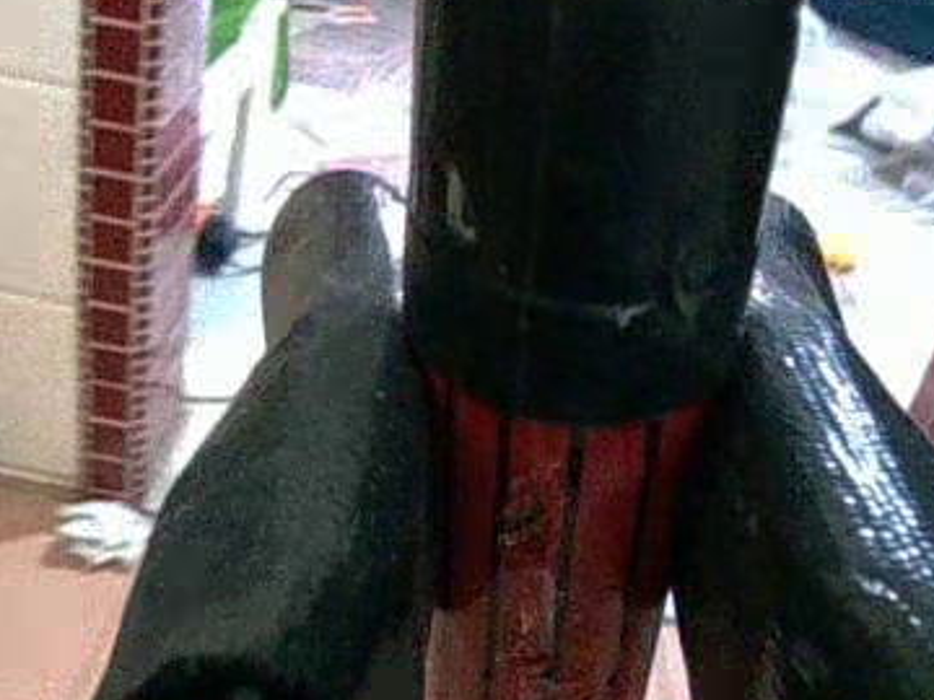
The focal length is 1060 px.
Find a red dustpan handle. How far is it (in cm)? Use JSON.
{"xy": [556, 628], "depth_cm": 8.0}
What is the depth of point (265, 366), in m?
0.074
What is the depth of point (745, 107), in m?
0.060
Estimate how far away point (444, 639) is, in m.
0.088
